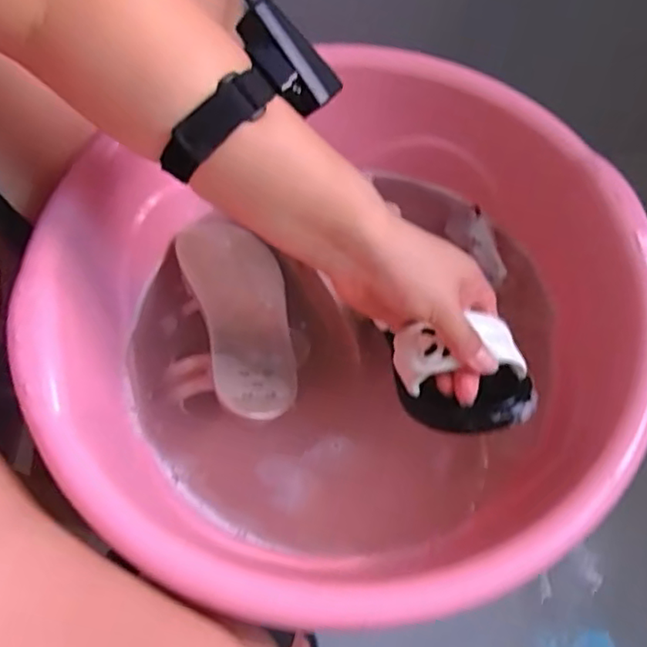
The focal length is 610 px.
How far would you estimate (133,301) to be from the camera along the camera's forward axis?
557 millimetres

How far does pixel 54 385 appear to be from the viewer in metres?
0.401

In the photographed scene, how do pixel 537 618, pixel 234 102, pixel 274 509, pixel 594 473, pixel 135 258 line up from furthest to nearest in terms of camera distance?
1. pixel 537 618
2. pixel 135 258
3. pixel 274 509
4. pixel 594 473
5. pixel 234 102

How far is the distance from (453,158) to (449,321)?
9.87 inches

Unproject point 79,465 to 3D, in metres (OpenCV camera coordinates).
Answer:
(-0.147, 0.088, 0.389)

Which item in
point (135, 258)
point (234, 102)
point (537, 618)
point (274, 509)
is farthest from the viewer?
point (537, 618)

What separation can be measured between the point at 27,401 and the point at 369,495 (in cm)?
25.3

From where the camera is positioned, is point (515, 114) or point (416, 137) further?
point (416, 137)

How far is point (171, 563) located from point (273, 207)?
0.219 metres

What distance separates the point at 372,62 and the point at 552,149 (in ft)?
0.575

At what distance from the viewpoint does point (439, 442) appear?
49.5cm

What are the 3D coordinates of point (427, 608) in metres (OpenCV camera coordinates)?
(0.061, 0.164, 0.346)

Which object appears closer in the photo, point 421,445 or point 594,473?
point 594,473

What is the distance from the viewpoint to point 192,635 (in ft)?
1.101

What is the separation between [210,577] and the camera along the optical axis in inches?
14.20

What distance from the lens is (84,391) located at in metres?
0.441

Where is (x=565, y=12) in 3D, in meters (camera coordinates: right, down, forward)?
(0.474, -0.600, 1.158)

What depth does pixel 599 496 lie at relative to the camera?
1.224ft

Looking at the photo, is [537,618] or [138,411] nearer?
[138,411]

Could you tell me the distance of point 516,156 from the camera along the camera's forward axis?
0.534 metres

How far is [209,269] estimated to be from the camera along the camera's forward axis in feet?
1.877

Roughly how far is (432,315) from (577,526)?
15.7 cm

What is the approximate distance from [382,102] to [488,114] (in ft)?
0.327
